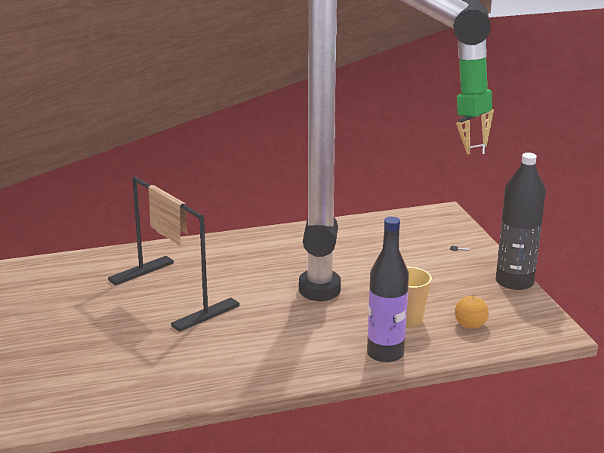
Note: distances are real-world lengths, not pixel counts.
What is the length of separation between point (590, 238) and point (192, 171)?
5.847 ft

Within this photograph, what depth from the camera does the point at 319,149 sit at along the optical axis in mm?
2103

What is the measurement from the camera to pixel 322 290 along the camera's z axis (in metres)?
2.233

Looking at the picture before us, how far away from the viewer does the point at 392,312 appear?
6.527 feet

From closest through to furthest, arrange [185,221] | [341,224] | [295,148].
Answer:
[185,221] → [341,224] → [295,148]

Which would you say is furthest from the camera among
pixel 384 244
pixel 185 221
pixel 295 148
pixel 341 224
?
pixel 295 148

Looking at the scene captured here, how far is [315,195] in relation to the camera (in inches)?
84.75

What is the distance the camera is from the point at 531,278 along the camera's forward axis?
2298 millimetres

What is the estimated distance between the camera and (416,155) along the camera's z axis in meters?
4.845

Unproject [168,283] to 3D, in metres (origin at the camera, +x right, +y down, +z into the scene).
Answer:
(-0.304, 0.130, 2.315)

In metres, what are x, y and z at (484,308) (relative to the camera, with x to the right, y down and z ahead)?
(0.381, 0.171, 2.124)

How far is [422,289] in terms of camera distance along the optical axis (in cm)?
210.6

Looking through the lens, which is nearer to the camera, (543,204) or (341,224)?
(543,204)

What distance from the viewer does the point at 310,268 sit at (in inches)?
88.27

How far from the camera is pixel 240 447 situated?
9.596 ft

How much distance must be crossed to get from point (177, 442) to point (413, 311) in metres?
1.100

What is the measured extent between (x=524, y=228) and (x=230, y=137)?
2.964 meters

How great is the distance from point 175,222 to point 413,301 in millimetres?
528

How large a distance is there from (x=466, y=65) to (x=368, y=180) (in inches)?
100.83

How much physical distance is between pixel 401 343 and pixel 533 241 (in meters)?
0.429

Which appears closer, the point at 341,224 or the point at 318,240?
the point at 318,240

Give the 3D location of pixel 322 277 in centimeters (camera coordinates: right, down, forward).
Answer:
(4.4, 11.2, 224.1)

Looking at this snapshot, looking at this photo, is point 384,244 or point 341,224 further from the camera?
point 341,224
